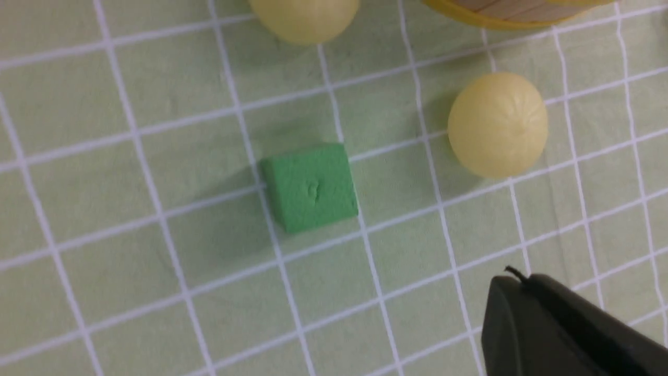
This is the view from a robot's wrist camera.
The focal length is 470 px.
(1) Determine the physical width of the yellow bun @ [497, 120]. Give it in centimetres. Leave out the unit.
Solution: 4.9
